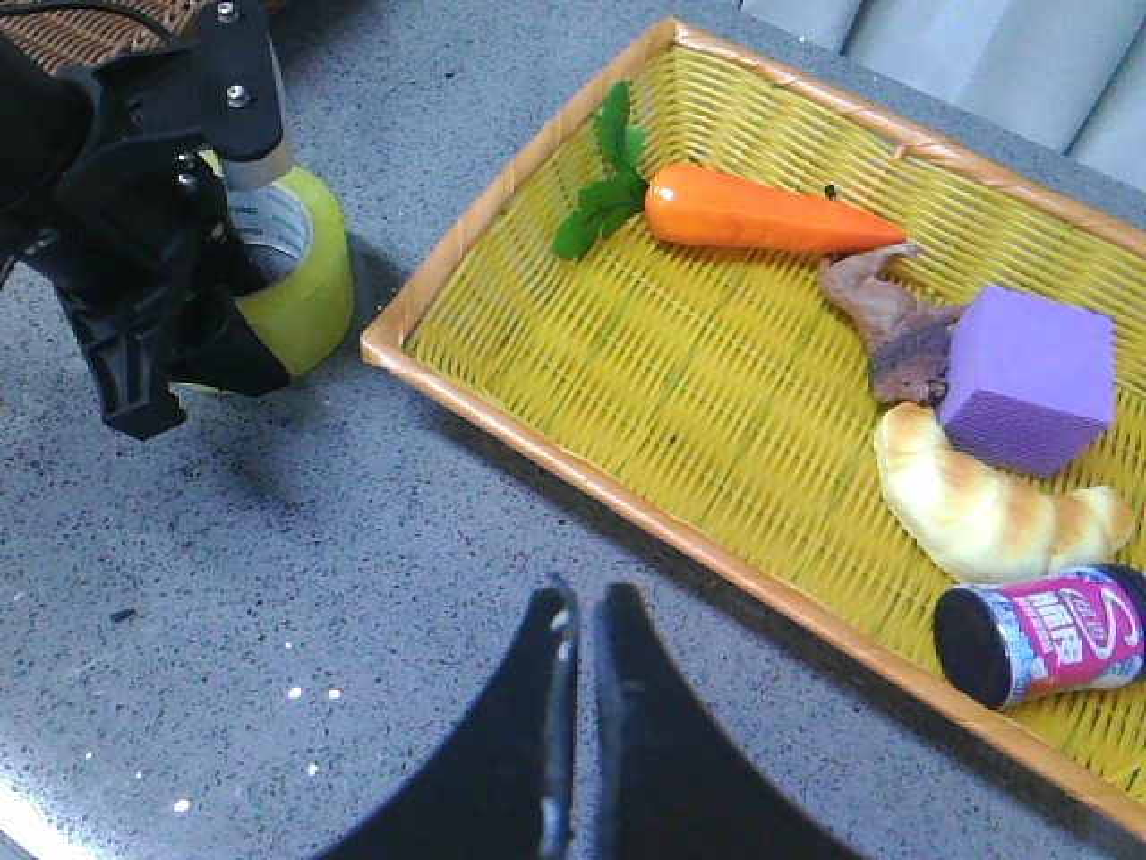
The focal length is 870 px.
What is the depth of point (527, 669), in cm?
9.0
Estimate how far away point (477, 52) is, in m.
0.565
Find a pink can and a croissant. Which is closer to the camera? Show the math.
Pink can: at (1048, 636), depth: about 33.4 cm
Croissant: at (983, 513), depth: about 37.4 cm
Depths: 33.4 < 37.4
Closer to the camera: pink can
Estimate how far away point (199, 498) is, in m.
0.382
